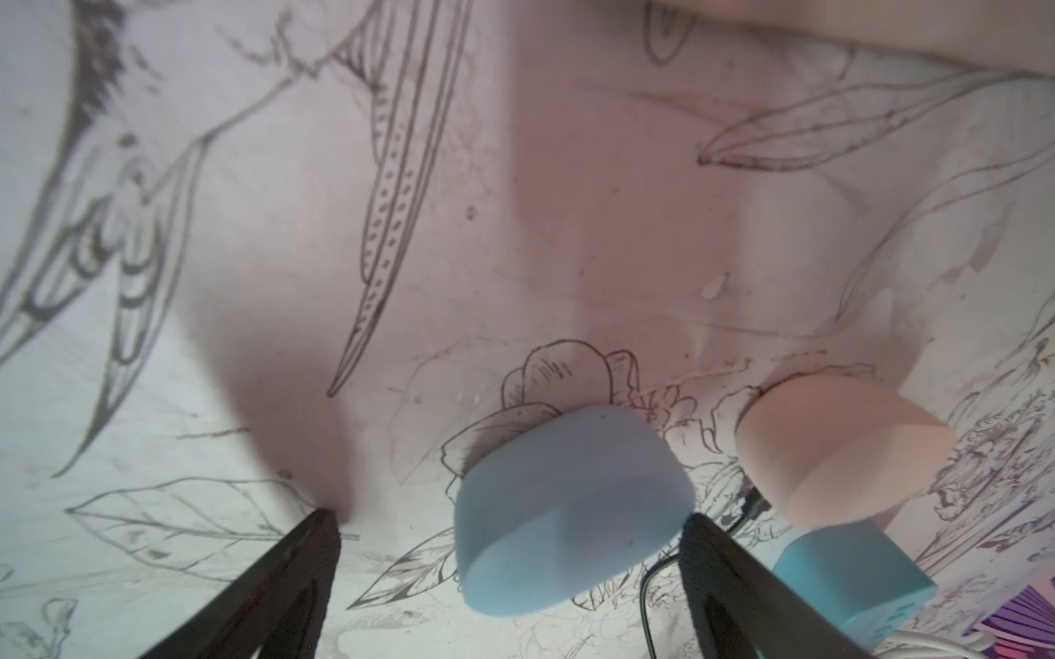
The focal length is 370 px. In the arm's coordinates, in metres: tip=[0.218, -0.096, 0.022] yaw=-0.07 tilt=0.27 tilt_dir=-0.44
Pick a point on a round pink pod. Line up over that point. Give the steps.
Round pink pod: pixel (840, 447)
Spot straight below the gripper: (510, 531)
Error right in the picture ≈ 0.083 m
Error up in the picture ≈ 0.019 m
Picture right, in the arm's axes = (cos(yaw), sin(yaw)) = (cos(-0.07), sin(-0.07)) = (0.998, -0.070)
Picture up, in the arm's axes = (-sin(yaw), cos(yaw)) = (0.070, 0.998)
Move = error right * picture right + error up * picture up = 0.083 * (0.998, -0.070) + 0.019 * (0.070, 0.998) = (0.084, 0.013) m
Goal = tip + move = (0.218, -0.096) + (0.084, 0.013) = (0.302, -0.083) m
Length of the move = sqrt(0.084^2 + 0.013^2) = 0.085 m
Already lined up (within 0.02 m)? 0.085 >= 0.02, so no
